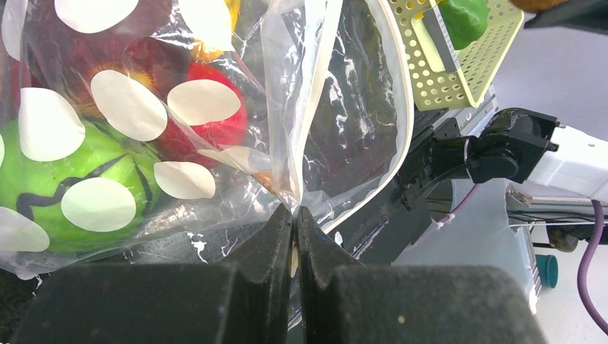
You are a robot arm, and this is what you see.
If the arm must approach the green fruit near (36,182) from the side without crossing over the red fruit near (222,132) in the image, should it come from the left or right?
left

For a vector drawn from the red fruit near (222,132) to the green fruit near (36,182) in image coordinates, does its horizontal component point left or right?
left

